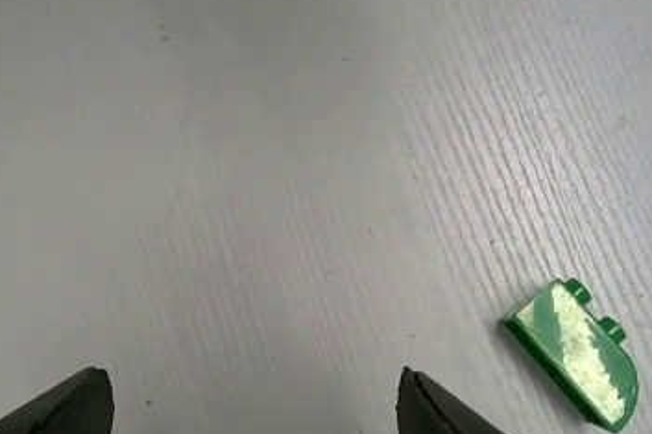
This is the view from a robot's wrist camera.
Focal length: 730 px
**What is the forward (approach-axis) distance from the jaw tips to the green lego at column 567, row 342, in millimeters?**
52 mm.

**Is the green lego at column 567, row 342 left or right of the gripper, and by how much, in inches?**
3.7 in to the right, more or less.

